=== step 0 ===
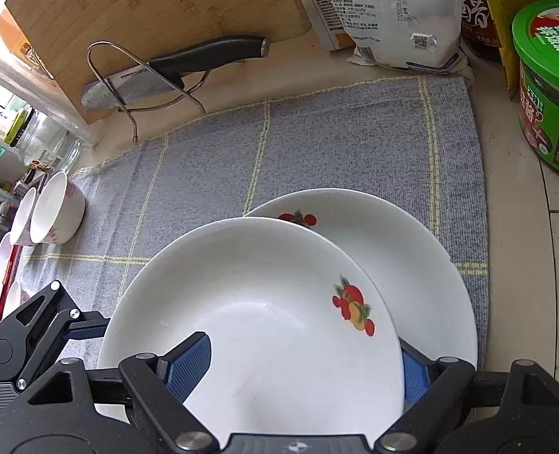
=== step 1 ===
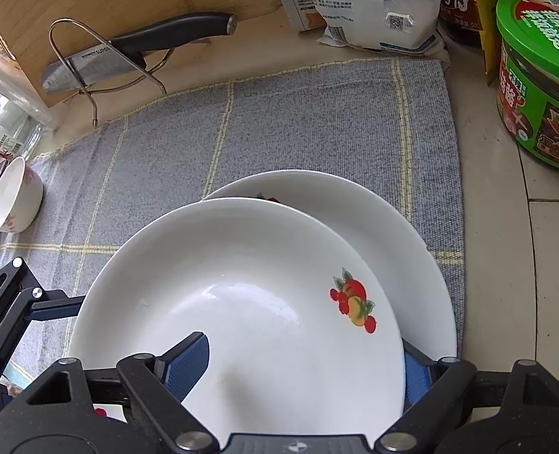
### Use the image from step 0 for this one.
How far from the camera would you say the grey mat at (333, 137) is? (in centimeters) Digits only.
26.7

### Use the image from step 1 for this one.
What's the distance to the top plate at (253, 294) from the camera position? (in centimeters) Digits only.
15.9

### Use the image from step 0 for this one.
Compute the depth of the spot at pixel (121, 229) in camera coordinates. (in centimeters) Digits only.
37.5

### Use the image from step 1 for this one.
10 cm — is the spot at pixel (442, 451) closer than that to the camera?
Yes.

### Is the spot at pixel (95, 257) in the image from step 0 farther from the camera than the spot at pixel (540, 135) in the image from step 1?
Yes.

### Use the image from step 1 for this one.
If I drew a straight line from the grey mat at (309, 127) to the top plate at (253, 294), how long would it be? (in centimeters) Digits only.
13.9

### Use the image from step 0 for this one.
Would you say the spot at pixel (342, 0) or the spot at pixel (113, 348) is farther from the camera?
spot at pixel (342, 0)

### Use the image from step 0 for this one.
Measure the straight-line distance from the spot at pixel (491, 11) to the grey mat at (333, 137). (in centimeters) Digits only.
15.6

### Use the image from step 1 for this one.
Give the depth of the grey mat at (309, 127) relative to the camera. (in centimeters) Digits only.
24.5

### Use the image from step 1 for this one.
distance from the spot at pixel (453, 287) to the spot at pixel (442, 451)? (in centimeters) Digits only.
13.2

